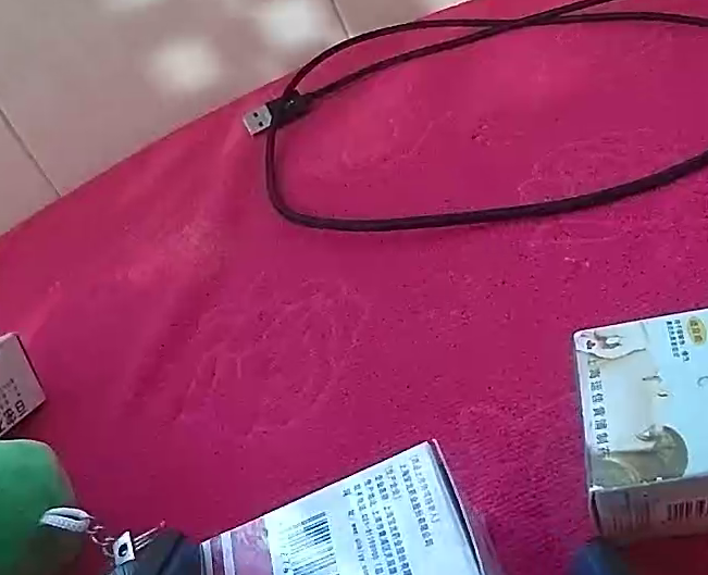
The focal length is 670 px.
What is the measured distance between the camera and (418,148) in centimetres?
25.0

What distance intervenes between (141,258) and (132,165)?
0.112 m

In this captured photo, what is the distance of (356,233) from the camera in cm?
22.4

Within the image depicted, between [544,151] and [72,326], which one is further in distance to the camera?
[72,326]

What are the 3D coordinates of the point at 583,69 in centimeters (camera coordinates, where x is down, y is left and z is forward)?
(-9.1, -9.1, 25.1)

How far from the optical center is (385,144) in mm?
262

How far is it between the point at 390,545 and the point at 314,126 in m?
0.229

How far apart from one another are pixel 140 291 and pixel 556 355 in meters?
0.168

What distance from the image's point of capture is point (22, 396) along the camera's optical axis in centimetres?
22.2

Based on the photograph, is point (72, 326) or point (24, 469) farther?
point (72, 326)

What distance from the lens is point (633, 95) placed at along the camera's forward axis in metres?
0.224

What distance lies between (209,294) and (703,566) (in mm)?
181

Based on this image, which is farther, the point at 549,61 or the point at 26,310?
the point at 26,310

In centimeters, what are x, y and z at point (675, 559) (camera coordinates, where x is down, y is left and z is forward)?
(4.9, -6.1, 10.7)

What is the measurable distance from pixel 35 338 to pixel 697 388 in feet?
0.851

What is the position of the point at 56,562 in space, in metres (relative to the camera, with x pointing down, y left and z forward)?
(0.067, 0.077, 0.148)

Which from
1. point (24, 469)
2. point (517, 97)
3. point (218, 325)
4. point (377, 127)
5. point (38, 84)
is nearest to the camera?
point (24, 469)

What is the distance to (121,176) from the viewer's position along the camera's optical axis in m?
0.362

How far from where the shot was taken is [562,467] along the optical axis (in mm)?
133

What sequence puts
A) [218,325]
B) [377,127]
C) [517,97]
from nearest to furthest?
[218,325] → [517,97] → [377,127]

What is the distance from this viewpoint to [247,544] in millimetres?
111

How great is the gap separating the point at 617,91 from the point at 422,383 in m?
0.142

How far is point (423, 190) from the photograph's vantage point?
8.95 inches
